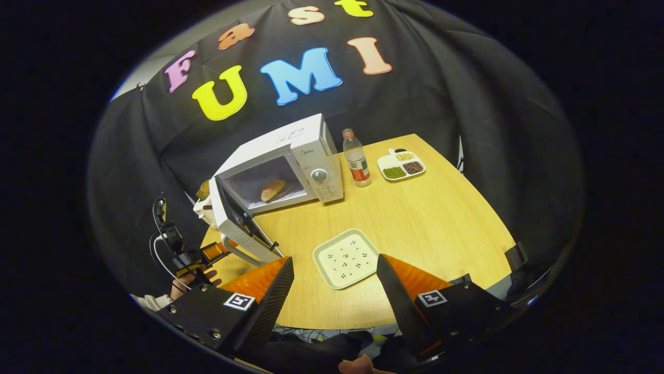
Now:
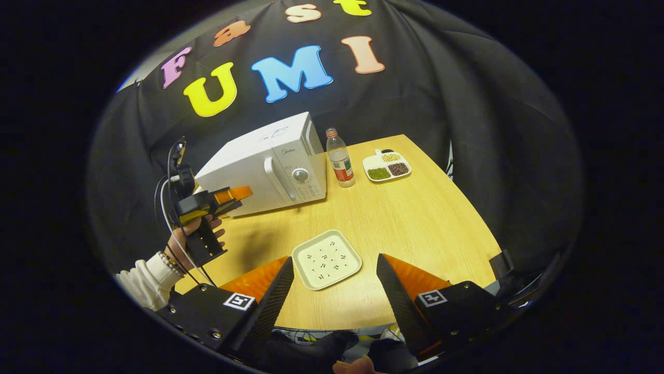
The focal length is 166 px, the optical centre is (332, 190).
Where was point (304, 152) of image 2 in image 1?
[323, 153]
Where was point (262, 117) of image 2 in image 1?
[274, 120]
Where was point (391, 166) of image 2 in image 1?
[406, 165]
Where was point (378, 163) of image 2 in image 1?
[393, 163]
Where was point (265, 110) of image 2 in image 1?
[277, 112]
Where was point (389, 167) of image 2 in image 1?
[404, 166]
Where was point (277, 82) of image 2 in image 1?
[287, 85]
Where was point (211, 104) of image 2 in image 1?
[222, 107]
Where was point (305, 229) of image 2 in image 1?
[325, 229]
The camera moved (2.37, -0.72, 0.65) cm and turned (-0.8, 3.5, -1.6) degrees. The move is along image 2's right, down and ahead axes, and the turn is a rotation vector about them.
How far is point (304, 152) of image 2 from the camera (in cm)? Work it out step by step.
Match in image 1: (323, 153)
Lens distortion: small
With the camera's turn undone = (323, 153) rotated by (0.8, -3.5, 1.6) degrees = (314, 150)
Shift in x = 314 - 304 = 10 px
Pixels from centre = 314 - 332 = -18 px
Depth = (focal length * move right - pixels from centre * move ahead) / shift = (166 * 2.37 - (-18) * 0.65) / 10 = (393.42 - (-11.7)) / 10 = 405.12 / 10 = 40.5 cm
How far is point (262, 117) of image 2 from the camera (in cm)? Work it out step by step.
Match in image 1: (274, 120)
Lens distortion: too large to triangulate
Depth by eye ~ 65.0 cm
